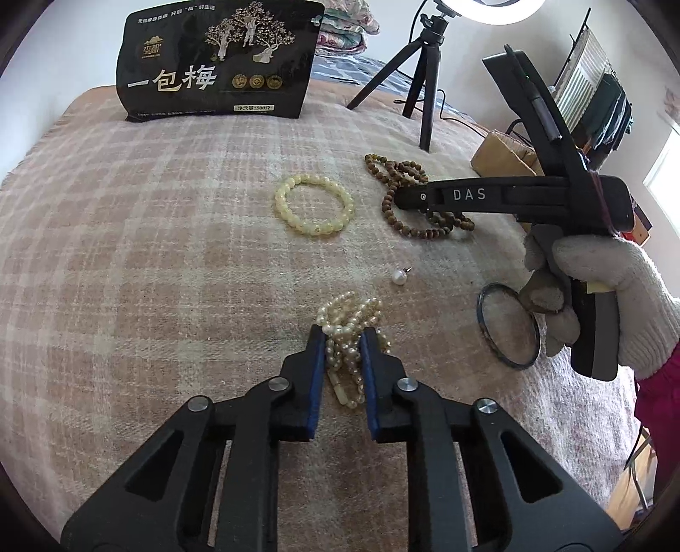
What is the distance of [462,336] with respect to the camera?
0.466 feet

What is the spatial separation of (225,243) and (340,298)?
0.072 metres

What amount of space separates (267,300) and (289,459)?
0.076 m

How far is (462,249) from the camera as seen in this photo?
19.2 centimetres

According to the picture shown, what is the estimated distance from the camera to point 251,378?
0.332 ft

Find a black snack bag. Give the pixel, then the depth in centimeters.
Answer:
(219,59), 19.2 centimeters

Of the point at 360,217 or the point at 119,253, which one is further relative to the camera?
the point at 360,217

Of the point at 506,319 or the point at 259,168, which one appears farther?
the point at 259,168

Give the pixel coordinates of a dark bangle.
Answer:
[510,325]

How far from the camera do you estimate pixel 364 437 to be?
98 millimetres

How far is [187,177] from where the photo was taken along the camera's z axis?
0.163m

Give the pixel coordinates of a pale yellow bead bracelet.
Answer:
[314,209]

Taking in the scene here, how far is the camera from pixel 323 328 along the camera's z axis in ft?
0.385

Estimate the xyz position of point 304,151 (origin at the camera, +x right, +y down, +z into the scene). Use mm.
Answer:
(-33, -106, 220)

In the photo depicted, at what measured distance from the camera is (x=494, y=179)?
114 mm

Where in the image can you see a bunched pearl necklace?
(350, 322)

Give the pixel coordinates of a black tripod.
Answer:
[420,85]

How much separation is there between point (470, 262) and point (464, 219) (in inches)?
1.71

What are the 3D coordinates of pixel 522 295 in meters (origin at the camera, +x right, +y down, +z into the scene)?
(0.136, 0.021, 0.161)

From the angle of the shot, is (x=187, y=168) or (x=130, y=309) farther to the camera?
(x=187, y=168)

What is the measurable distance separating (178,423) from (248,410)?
0.021 metres

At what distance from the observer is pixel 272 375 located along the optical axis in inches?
4.13

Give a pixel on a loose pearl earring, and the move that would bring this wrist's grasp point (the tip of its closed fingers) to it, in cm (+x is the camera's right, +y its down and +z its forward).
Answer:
(399, 276), offset (3.4, -3.0, 2.0)
